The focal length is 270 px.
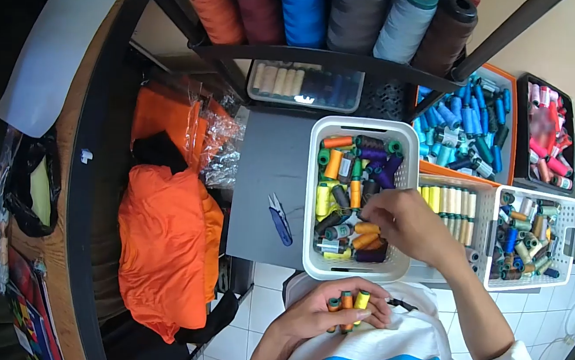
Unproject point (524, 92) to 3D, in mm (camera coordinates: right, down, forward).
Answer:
(472, -200, 369)

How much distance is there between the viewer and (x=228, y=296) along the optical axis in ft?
3.191

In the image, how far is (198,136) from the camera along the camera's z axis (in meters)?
0.658

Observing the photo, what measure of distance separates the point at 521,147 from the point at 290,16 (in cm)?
50.1

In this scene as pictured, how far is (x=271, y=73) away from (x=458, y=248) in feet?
1.334

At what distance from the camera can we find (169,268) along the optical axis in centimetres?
68.1

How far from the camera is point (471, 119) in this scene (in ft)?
1.403

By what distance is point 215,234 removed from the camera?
2.464ft

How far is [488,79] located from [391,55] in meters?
0.389

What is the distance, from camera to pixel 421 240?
28.8 cm

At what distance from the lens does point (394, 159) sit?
43.9 cm

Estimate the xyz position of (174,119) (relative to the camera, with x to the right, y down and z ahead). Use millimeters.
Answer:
(-285, -154, 621)

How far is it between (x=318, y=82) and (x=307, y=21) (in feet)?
0.699

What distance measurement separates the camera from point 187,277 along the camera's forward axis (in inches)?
26.59

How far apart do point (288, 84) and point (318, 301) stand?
350 mm

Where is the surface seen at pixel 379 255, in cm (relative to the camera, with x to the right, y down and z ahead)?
(17.1, 14.2, 46.9)

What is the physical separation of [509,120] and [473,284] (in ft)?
1.257

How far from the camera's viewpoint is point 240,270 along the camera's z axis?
4.180 ft
